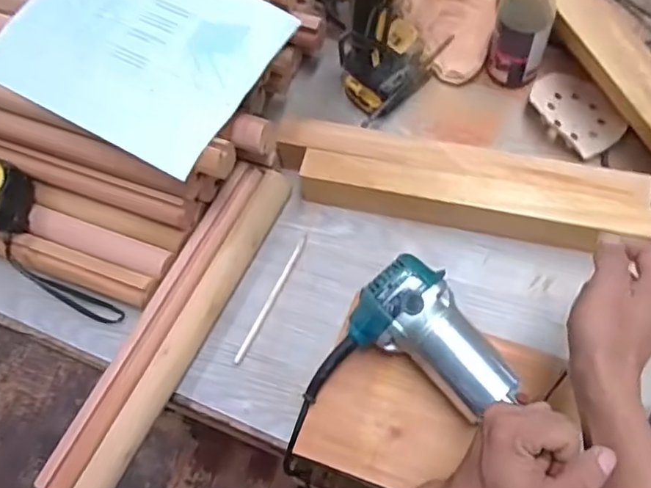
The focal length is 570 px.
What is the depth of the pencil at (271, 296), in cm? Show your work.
Edges: (307, 235), (235, 366)
Physical size parallel to the image plane ≈ 16.1 cm
Apparent size = sqrt((307 - 235)^2 + (366 - 235)^2) = 149 px
Distance from the camera = focal length * physical size / apparent size = 570 * 16.1 / 149 = 61.6 cm
